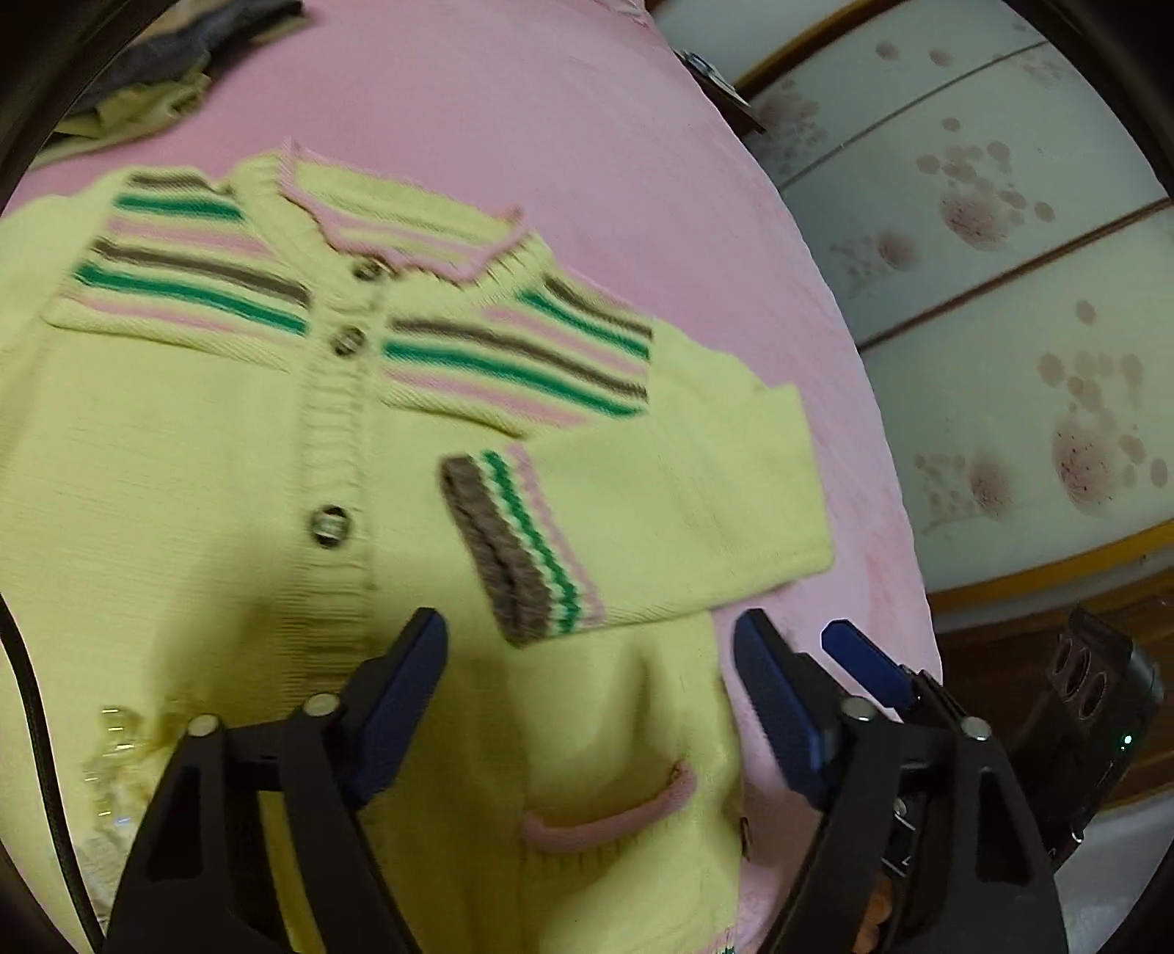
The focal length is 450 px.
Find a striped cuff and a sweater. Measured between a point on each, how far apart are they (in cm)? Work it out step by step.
Striped cuff: at (540, 591), depth ~ 14.5 cm
Sweater: at (303, 398), depth ~ 12.1 cm
Offset in the image plane ~ 9.7 cm
Depth offset = 14.5 - 12.1 = 2.4 cm
Distance = sqrt(offset in the image plane**2 + depth offset**2) = sqrt(9.7**2 + 2.4**2) = 10.0 cm
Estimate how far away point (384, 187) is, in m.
0.162
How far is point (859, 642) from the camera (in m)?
0.173
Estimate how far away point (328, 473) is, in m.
0.119
